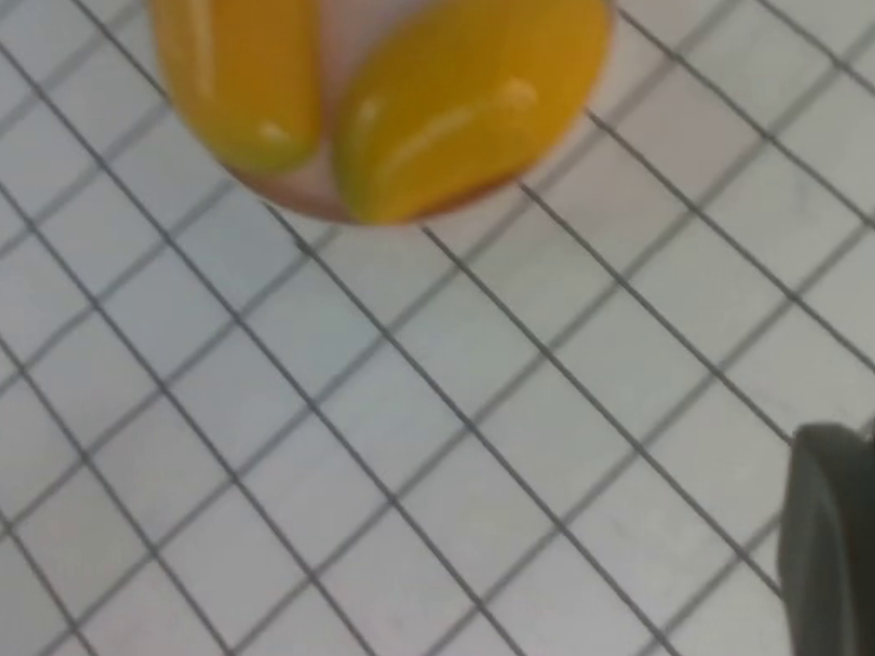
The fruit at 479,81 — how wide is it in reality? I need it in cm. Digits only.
7.0

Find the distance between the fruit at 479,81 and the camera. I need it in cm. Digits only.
36.0

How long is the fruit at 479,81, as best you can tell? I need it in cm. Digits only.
11.6

